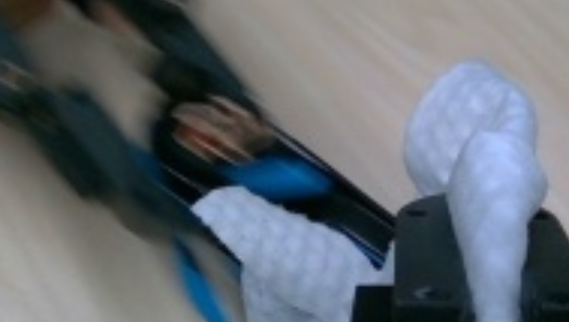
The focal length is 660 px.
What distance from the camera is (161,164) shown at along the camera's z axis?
176mm

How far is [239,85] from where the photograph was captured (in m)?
0.165

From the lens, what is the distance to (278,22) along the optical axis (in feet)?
0.890

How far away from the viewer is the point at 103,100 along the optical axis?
0.808 ft

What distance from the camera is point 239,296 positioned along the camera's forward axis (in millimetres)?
189

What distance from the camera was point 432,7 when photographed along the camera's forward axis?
0.897 feet

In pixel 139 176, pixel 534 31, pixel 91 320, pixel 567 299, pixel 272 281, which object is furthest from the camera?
pixel 534 31

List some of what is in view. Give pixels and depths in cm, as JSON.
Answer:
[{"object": "car", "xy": [272, 182], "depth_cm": 16.0}, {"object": "wipe", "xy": [489, 203], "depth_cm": 9.0}]

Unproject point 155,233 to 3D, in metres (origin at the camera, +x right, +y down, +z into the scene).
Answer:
(-0.028, 0.017, 0.155)

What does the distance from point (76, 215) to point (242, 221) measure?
0.309 feet

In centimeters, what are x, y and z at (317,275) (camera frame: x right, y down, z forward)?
(0.6, 2.0, 11.2)

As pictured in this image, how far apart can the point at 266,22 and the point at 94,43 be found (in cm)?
6.5

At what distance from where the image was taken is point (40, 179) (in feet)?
0.734

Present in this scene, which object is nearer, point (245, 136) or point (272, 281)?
point (272, 281)

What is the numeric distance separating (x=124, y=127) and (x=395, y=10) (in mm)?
118

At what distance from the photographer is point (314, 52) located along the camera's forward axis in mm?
258

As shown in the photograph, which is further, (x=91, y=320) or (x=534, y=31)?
(x=534, y=31)
